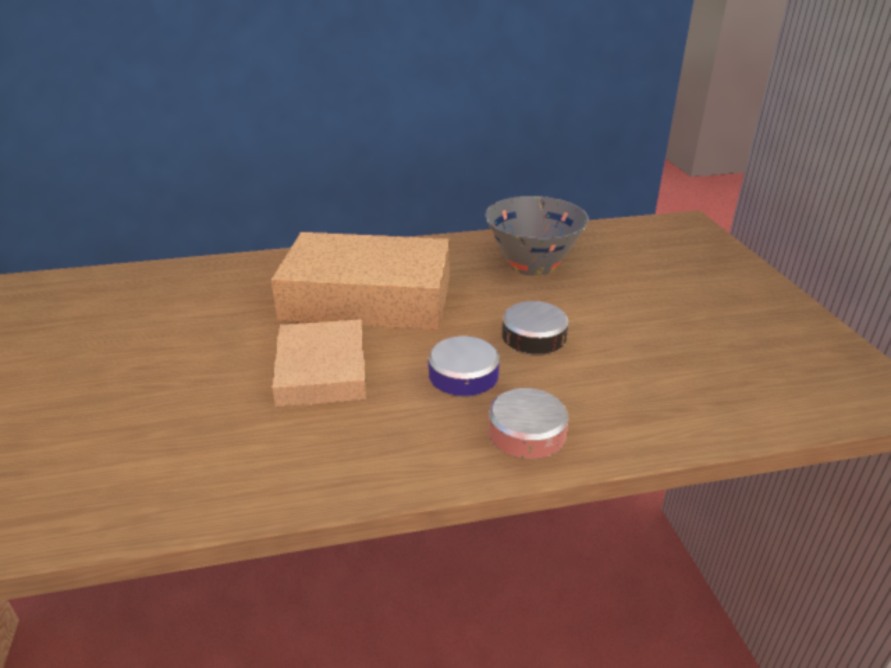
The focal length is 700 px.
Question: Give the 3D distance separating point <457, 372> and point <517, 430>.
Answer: 12 cm

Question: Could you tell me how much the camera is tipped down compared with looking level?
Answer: 34°

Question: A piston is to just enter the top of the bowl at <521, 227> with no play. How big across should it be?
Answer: 15 cm

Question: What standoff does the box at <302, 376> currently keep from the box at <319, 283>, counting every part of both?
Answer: 3 cm

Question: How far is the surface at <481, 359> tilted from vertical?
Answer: 90°

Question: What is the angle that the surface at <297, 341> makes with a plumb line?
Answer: 90°

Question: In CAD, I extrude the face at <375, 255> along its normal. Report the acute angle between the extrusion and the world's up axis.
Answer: 0°

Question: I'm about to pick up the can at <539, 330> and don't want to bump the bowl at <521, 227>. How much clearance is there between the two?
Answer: 10 cm

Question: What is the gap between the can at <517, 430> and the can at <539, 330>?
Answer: 11 cm

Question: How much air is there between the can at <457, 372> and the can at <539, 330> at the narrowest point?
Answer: 4 cm

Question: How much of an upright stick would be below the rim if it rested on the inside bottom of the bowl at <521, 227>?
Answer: 8 cm

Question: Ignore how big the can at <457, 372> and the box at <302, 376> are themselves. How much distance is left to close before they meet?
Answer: 8 cm

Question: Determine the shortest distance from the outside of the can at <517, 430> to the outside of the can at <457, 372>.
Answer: 4 cm

